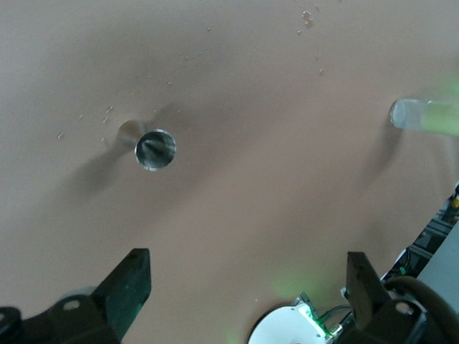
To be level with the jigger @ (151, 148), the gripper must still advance 22.3 cm.
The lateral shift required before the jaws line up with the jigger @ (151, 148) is 12.6 cm left.
